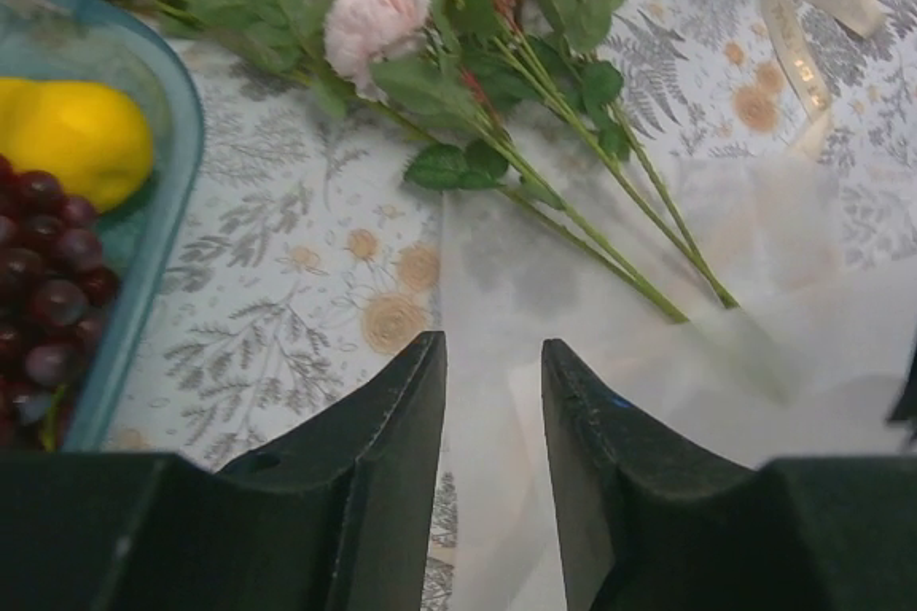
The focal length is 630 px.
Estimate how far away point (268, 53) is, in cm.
38.4
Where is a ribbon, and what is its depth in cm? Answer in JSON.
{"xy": [850, 3], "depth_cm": 61.1}
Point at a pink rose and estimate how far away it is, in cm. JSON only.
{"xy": [376, 21], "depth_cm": 36.1}
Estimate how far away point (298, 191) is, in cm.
39.9
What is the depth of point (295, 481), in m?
0.067
